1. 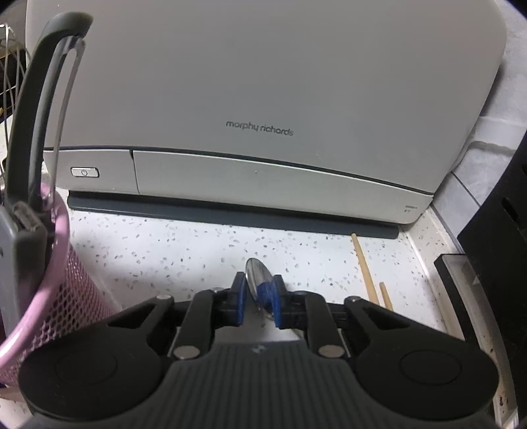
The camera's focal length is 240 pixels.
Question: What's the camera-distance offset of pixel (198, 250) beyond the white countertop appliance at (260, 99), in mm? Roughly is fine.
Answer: 48

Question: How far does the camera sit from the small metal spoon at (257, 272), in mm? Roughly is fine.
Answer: 157

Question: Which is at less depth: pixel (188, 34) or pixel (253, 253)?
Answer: pixel (188, 34)

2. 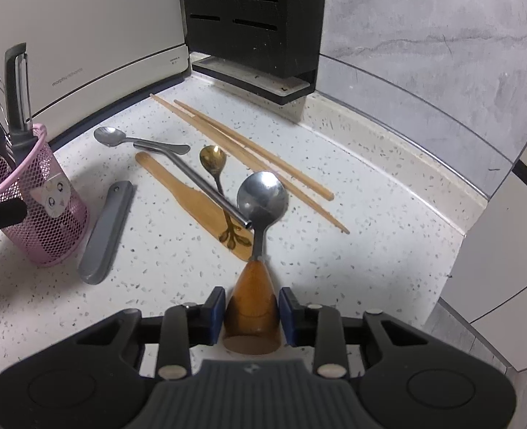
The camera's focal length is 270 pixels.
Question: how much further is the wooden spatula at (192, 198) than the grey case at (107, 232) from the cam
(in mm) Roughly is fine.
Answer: 34

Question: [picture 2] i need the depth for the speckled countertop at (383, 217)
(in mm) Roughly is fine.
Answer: 227

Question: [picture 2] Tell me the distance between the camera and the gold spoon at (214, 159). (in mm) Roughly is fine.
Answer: 255

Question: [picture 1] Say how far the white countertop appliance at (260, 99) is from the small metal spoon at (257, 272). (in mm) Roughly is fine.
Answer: 109

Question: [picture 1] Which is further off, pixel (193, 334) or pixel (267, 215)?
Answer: pixel (267, 215)

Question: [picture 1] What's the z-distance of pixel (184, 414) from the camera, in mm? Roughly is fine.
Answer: 35

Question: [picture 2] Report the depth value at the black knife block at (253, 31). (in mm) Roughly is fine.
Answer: 219

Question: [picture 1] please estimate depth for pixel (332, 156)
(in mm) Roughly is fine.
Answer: 172

